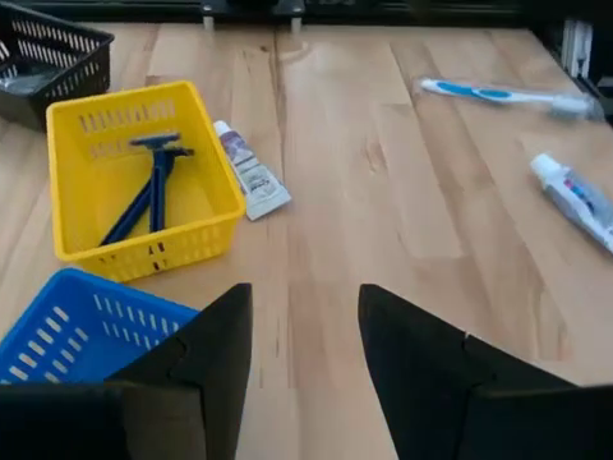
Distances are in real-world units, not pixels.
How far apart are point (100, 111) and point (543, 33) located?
0.543 meters

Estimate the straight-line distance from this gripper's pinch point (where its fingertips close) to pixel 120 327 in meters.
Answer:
0.170

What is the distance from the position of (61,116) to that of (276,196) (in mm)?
174

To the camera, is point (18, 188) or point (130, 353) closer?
point (130, 353)

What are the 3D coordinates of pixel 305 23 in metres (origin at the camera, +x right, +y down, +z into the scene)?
(-0.002, -0.260, 0.523)

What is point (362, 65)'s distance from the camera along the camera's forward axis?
0.473 metres

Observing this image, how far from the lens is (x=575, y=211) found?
1.126 ft

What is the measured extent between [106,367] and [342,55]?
41.0 cm

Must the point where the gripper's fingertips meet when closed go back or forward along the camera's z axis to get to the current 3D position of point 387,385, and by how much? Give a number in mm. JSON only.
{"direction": "back", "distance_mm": 22}

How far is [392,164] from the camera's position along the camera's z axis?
375 millimetres

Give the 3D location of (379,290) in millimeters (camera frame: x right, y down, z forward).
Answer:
(17, 15, 101)

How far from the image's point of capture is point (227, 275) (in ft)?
0.943

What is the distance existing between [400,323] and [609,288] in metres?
0.309

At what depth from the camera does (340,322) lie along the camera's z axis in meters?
0.276

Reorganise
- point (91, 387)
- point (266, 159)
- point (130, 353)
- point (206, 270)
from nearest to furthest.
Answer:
point (91, 387) < point (130, 353) < point (206, 270) < point (266, 159)

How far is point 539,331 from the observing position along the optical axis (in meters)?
0.288

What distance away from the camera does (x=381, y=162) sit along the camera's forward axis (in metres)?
0.375

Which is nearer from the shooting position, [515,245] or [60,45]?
[515,245]

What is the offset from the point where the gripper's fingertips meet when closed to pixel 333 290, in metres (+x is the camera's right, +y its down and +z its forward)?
(0.018, 0.022, 0.180)

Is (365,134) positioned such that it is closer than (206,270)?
No

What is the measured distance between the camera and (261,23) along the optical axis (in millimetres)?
514

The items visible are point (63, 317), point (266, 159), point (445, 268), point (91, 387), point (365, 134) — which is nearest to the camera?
point (91, 387)

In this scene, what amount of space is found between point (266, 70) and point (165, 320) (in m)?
0.326

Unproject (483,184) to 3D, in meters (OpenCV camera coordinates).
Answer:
(0.152, -0.039, 0.371)

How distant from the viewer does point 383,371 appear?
0.295 feet

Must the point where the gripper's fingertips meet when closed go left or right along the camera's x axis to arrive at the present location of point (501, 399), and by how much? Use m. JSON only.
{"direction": "right", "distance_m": 0.024}

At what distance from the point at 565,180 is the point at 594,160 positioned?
80 millimetres
